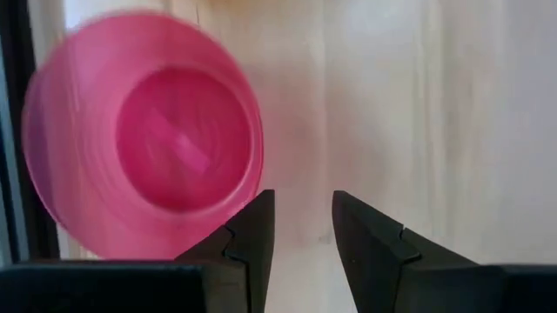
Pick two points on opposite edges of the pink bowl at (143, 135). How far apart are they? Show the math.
Real size ≈ 13.1 cm
Opposite edges: (41, 197), (240, 71)
Size in the image = sqrt((240 - 41)^2 + (197 - 71)^2) = 236 px
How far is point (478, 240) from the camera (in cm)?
15.5
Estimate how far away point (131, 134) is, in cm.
17.5
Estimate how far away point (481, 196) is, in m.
0.152
